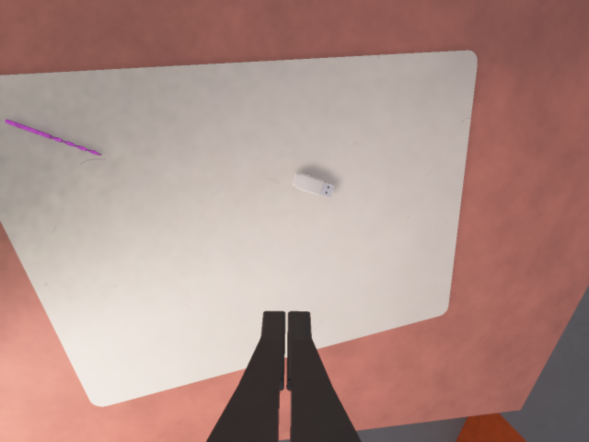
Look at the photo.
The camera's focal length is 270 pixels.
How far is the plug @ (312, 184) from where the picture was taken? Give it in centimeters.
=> ~23.9 cm
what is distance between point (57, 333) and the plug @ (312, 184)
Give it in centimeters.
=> ~26.3 cm
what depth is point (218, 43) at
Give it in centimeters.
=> ~20.0 cm
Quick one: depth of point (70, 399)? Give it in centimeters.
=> ~26.1 cm
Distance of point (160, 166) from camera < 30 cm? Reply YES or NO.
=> YES
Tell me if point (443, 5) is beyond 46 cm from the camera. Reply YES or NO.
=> NO
